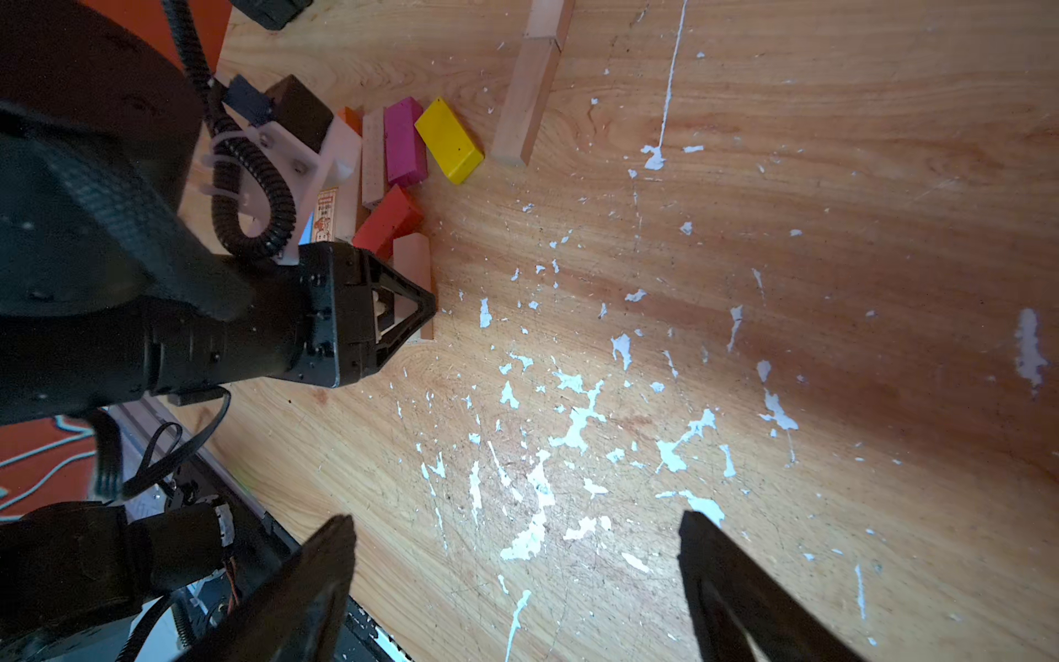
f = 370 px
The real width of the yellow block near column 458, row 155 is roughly 30 millimetres.
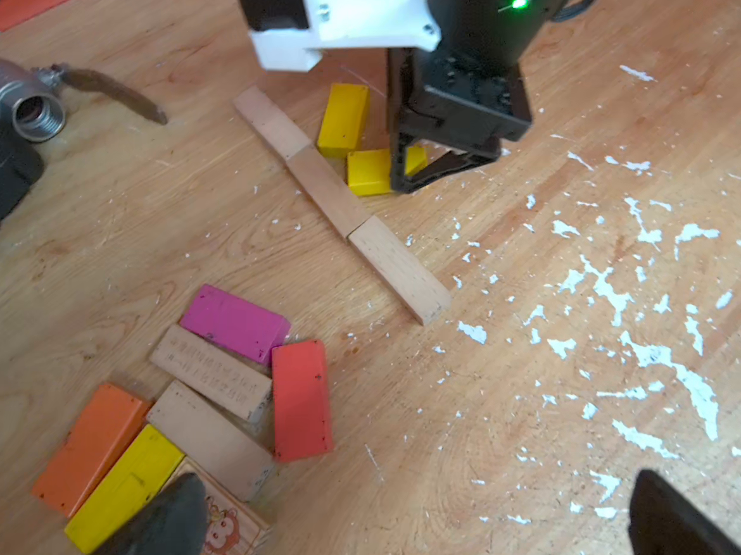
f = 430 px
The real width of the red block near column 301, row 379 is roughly 32 millimetres.
